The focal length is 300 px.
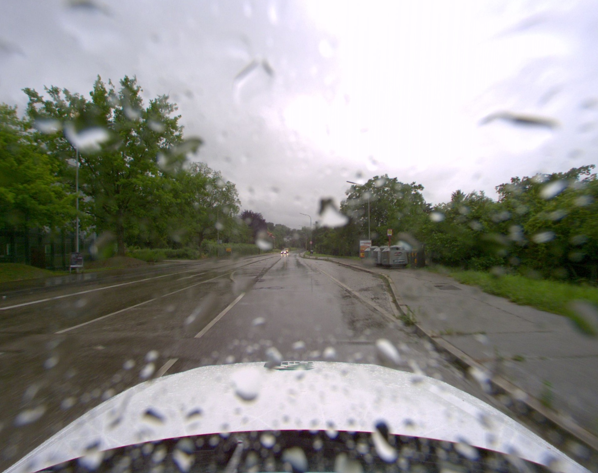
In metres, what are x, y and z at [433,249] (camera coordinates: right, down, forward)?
(8.46, 0.83, 19.34)

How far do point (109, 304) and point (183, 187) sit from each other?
731 inches

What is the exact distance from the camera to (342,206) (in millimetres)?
48343

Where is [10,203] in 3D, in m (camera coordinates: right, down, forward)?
(-12.83, -1.43, 12.71)

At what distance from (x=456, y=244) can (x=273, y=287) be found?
12078 millimetres

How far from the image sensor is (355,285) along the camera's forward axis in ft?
41.4

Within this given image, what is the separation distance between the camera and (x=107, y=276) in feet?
50.6

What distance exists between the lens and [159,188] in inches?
891

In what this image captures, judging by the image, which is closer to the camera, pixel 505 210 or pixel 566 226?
pixel 566 226

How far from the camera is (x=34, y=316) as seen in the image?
6.64m

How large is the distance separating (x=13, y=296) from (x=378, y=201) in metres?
41.1

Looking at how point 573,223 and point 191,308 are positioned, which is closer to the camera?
point 191,308

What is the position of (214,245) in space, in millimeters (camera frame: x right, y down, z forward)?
(-13826, 1486, 47939)

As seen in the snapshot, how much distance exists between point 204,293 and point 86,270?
1438cm

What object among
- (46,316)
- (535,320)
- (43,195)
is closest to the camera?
(535,320)

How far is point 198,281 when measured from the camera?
13.9 m

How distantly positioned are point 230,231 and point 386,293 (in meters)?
57.5

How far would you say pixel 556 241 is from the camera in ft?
44.6

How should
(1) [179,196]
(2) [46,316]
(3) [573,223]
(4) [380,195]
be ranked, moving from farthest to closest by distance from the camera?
(4) [380,195], (1) [179,196], (3) [573,223], (2) [46,316]

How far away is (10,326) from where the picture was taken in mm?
5743

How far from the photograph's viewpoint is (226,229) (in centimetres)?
6401

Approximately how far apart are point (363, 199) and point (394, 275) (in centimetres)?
2913

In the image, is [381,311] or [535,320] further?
[381,311]
